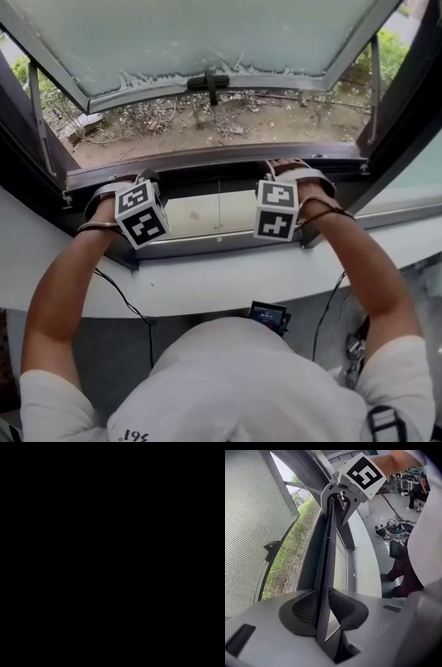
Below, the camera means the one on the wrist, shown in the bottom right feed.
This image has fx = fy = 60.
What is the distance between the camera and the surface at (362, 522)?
113.2 cm
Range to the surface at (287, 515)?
34.3 cm
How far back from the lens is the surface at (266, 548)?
22.2 cm
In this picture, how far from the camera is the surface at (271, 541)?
25.5 cm
